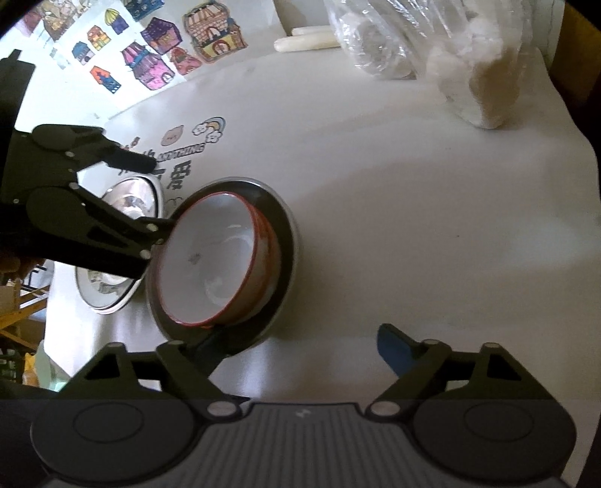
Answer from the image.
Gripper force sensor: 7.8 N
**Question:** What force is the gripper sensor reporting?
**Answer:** 7.8 N

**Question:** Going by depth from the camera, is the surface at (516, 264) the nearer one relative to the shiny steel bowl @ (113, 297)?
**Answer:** Yes

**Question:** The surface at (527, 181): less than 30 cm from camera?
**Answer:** Yes

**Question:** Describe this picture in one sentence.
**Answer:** A wrist camera looks past a black gripper at a pale covered table with a red-rimmed bowl, metal dishes, plastic bags and colourful cartoon house pictures, while another black gripper reaches in from the left.

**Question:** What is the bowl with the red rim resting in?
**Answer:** A round metal dish

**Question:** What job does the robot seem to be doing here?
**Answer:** It seems to be handling dishes on a table, perhaps stacking or unstacking them.

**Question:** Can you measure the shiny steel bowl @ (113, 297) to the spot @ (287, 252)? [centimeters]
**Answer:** 21.9

